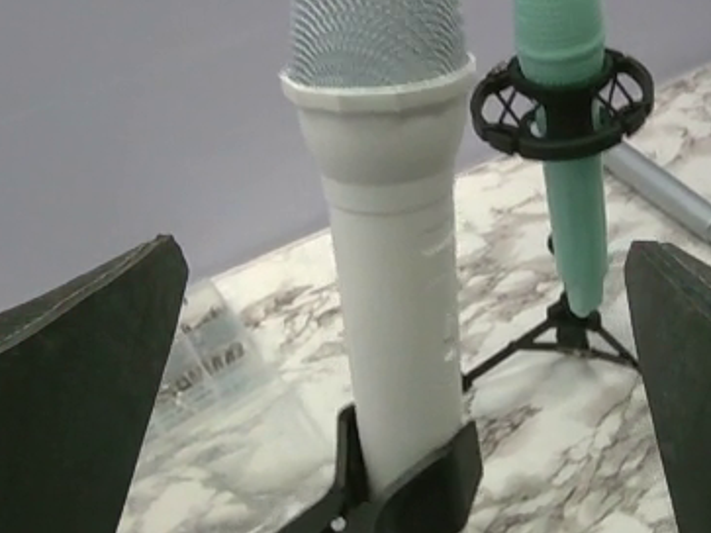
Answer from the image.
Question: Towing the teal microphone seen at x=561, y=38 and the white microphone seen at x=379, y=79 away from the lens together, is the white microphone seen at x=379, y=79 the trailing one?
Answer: Yes.

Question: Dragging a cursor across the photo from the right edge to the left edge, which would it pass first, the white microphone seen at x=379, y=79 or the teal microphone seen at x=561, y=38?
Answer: The teal microphone.

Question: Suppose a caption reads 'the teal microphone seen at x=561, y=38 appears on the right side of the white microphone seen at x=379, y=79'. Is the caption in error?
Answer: No.

